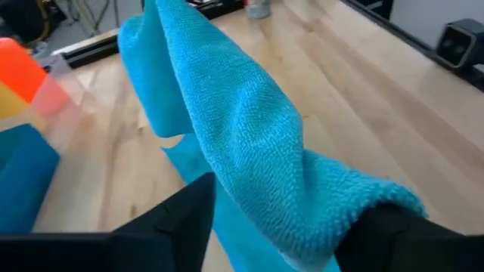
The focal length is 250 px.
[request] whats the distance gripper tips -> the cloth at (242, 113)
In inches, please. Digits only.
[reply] 1.3
